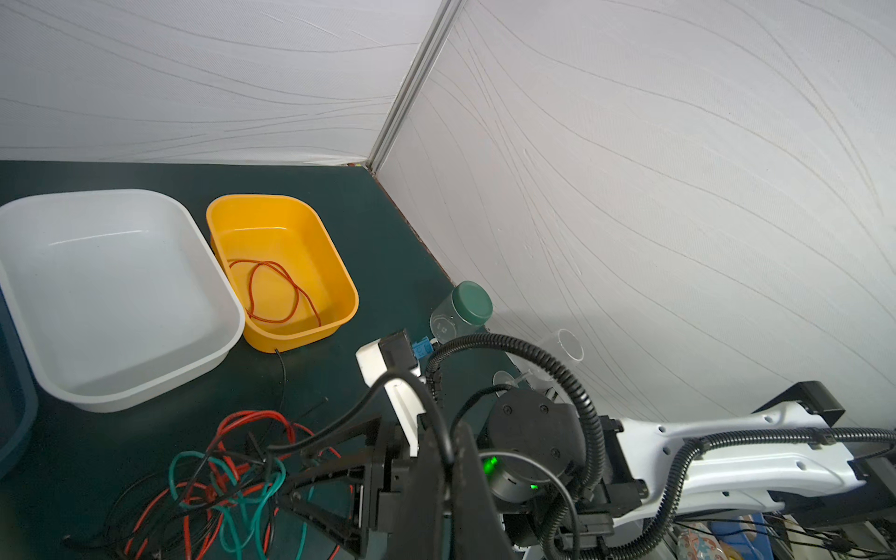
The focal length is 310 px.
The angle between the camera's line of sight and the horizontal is 37°.
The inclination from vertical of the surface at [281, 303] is 89°.
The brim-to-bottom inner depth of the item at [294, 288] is 6.1 cm.
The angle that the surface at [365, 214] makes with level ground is 0°.
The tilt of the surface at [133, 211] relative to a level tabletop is 80°.
